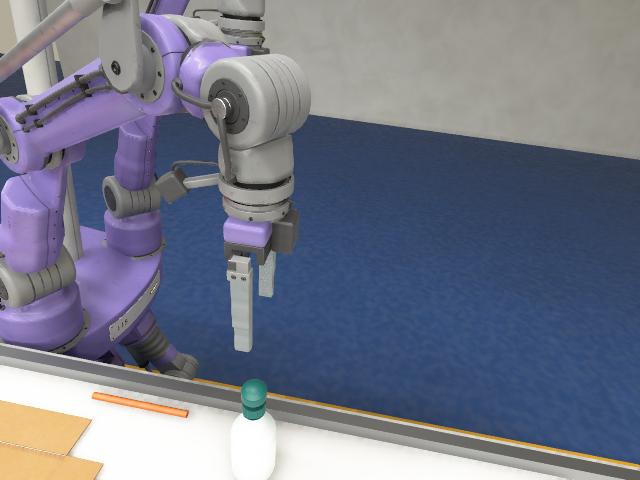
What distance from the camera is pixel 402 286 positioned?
8.104ft

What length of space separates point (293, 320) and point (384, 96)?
434.6 cm

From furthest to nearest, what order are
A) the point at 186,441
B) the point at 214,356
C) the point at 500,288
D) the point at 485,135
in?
1. the point at 485,135
2. the point at 500,288
3. the point at 214,356
4. the point at 186,441

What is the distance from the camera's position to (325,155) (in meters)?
4.368

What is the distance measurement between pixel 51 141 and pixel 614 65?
6.383 m

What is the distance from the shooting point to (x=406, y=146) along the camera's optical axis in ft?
16.175

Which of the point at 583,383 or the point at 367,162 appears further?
the point at 367,162

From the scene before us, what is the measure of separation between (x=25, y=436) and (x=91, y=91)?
1.832ft

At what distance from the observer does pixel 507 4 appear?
4742 mm

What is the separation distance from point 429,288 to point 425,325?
35.6 centimetres

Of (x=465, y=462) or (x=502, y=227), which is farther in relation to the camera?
(x=502, y=227)

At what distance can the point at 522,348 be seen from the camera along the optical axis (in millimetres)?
2107

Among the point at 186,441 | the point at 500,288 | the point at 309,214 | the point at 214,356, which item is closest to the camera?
the point at 186,441

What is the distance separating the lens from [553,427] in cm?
171.5

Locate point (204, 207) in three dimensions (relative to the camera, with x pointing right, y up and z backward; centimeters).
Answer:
(-92.9, 26.1, -309.2)

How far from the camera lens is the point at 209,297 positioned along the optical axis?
2212mm

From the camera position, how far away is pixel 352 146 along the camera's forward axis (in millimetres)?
4726

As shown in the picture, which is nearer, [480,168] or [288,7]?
[480,168]

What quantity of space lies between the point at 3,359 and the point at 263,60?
2.472ft

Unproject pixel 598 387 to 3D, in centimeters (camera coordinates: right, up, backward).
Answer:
(139.8, -74.0, -193.0)

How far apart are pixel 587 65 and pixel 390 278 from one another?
457.8 cm

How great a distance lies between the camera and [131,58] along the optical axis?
298 millimetres

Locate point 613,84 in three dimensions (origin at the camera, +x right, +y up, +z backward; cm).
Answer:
(382.7, 202.7, -501.3)
